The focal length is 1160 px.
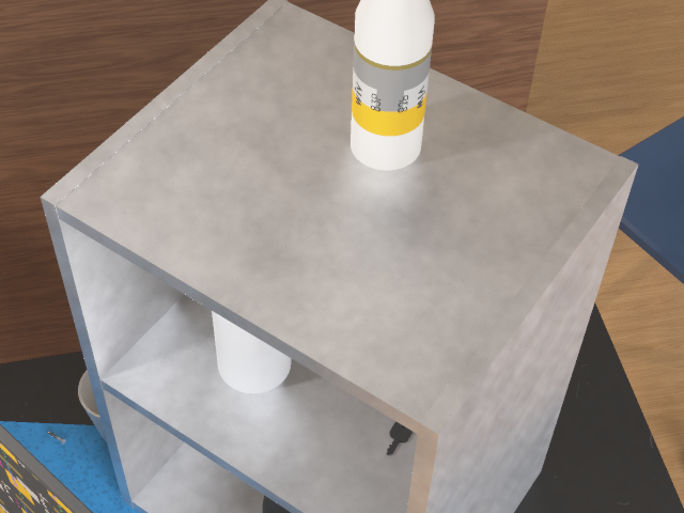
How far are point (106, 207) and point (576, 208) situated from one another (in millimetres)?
380

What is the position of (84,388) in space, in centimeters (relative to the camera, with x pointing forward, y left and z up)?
(136.0, 30.1, -15.5)

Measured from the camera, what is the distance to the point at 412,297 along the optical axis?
0.884m

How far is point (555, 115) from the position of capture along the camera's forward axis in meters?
2.760

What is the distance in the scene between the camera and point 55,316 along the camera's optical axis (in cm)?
189.5

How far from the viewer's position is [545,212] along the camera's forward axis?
0.941 meters

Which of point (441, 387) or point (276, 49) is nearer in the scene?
point (441, 387)

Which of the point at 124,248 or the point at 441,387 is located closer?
the point at 441,387

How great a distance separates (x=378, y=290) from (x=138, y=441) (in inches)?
19.50

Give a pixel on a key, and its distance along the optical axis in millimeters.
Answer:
(398, 436), 1099 millimeters

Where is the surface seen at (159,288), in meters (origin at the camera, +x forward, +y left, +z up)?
(1.151, 0.181, -0.031)

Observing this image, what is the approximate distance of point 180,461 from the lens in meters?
1.369

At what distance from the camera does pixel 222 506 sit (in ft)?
4.377

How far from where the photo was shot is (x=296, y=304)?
878 millimetres

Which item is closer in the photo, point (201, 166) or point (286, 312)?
point (286, 312)

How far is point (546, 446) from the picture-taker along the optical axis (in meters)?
1.325

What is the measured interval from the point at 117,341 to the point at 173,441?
267 mm

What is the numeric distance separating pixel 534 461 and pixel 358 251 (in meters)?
0.495
